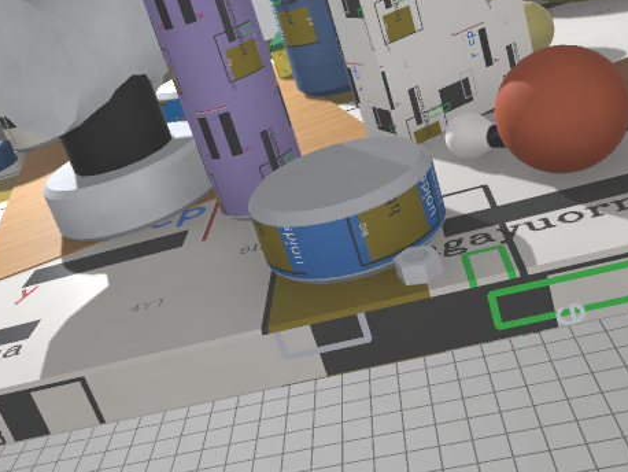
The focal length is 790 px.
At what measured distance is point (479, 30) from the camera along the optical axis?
1.488 feet

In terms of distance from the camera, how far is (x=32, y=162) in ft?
2.36

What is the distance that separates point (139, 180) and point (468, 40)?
0.20 metres

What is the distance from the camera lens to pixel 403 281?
0.32m

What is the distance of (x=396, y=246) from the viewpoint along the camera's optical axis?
1.071ft

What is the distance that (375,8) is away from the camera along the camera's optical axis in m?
0.42

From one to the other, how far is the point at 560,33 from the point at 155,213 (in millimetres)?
323

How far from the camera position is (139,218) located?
0.46 metres

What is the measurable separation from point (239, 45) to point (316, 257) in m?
0.13

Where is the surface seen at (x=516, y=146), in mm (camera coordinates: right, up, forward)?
(88, 40, 351)

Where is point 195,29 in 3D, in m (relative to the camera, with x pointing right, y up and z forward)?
(-0.058, 0.101, 0.378)

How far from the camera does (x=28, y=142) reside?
0.76 meters

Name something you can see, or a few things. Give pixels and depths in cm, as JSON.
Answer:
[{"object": "can", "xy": [347, 209], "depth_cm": 31.7}]

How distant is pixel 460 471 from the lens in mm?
1188
